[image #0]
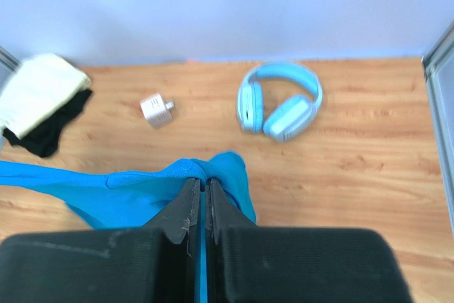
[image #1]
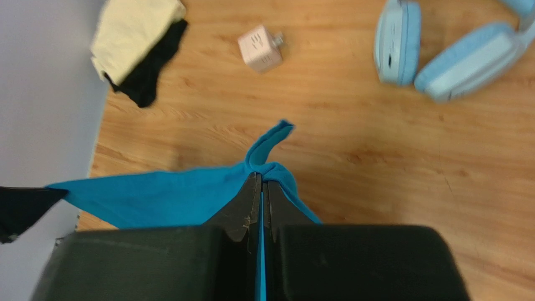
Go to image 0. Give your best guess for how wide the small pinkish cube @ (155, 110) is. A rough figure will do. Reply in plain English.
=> 81 millimeters wide.
